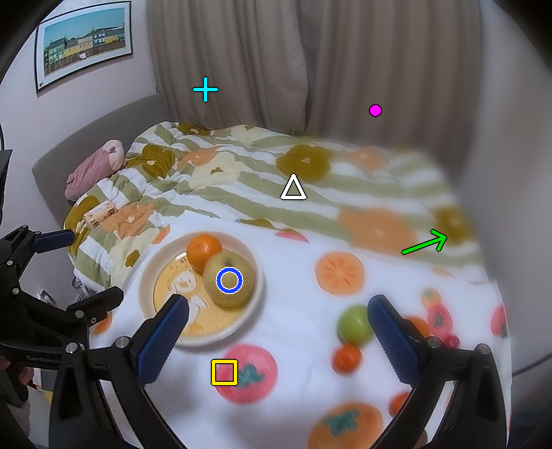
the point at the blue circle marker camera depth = 251 mm
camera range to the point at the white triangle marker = 803 mm
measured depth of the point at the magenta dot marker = 955 mm
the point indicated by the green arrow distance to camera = 583 mm
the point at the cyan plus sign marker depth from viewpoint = 1148 mm
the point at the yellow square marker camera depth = 221 mm
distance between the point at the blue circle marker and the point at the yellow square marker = 122 mm
